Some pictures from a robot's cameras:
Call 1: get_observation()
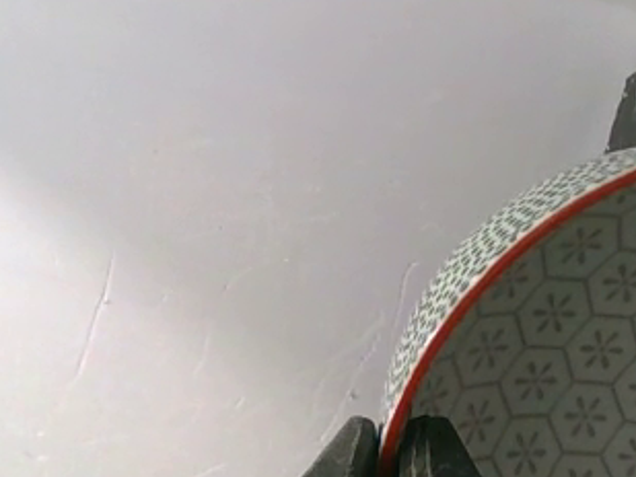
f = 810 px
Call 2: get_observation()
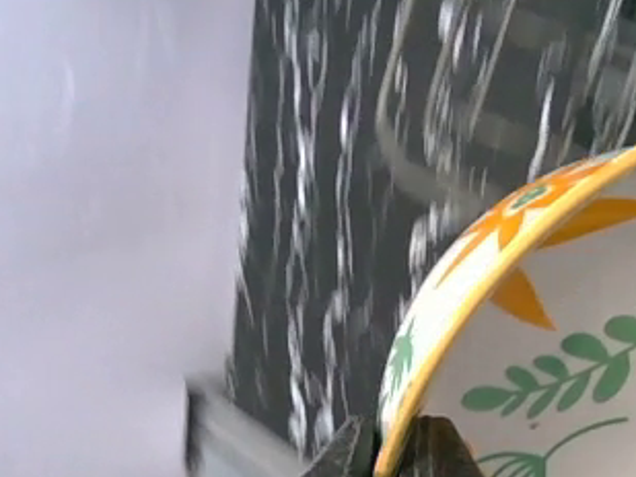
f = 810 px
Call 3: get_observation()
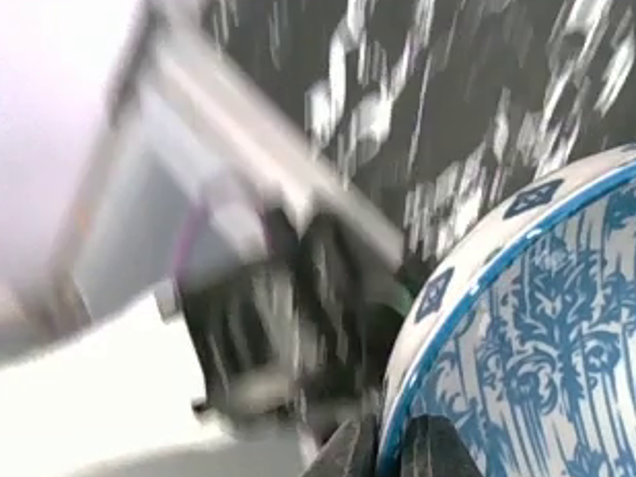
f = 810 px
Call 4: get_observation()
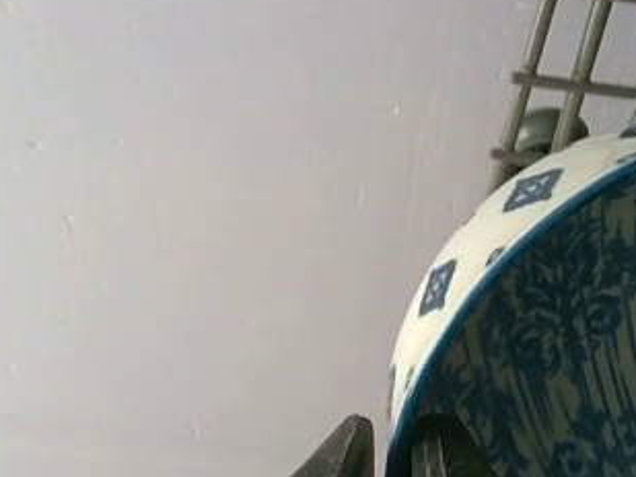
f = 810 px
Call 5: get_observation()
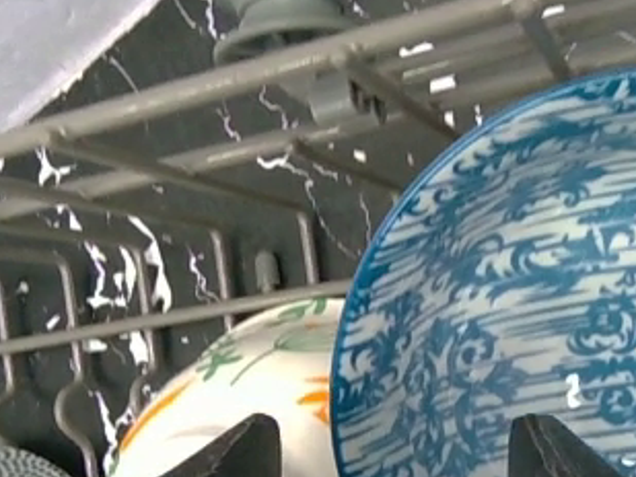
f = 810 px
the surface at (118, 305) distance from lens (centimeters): 27
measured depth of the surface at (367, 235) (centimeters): 23
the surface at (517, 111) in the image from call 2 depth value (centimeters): 50
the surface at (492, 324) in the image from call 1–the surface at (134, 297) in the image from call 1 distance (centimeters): 48
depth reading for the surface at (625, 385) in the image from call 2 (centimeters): 18
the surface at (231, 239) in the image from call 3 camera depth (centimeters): 57
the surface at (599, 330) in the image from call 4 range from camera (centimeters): 17
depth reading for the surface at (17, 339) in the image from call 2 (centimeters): 75
